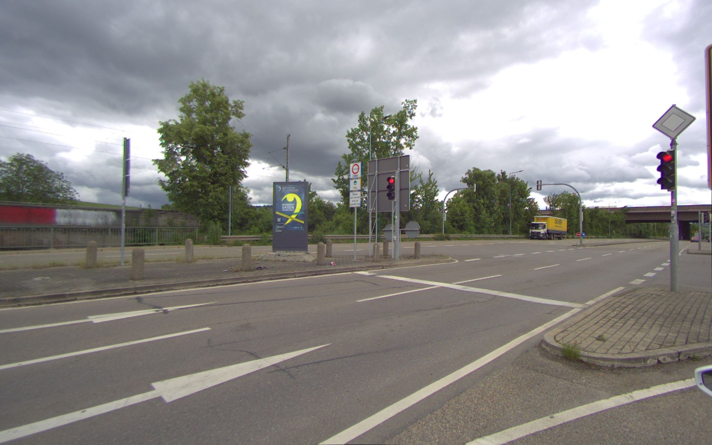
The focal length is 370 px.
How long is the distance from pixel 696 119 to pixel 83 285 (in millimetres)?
13876

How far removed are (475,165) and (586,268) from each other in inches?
1686

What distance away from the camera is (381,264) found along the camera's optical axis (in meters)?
13.0

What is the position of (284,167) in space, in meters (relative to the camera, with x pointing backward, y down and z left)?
(-35.20, -5.40, 7.13)

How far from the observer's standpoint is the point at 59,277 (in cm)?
803

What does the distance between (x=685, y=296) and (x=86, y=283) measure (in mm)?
12477

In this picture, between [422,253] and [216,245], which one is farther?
[216,245]

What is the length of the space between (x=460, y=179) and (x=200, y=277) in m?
51.2

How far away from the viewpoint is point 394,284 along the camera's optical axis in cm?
900

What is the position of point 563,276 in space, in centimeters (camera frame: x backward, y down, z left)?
(-1132, 153, -636)

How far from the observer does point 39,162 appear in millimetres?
43170

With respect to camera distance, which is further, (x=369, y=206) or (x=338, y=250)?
(x=338, y=250)

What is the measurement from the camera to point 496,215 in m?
60.6

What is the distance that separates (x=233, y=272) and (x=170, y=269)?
1795 millimetres

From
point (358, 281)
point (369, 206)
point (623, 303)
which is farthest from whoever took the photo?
point (369, 206)

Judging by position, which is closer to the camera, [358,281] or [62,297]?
[62,297]

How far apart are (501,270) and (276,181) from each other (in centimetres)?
888

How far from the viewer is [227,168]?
2447cm

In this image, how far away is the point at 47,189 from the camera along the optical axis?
41.4 metres

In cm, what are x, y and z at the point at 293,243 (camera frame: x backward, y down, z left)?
(-1421, 69, 256)

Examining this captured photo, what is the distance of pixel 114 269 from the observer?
960cm

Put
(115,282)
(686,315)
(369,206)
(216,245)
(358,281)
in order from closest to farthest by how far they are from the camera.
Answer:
(686,315) < (115,282) < (358,281) < (369,206) < (216,245)

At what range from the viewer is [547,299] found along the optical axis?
7.56 meters
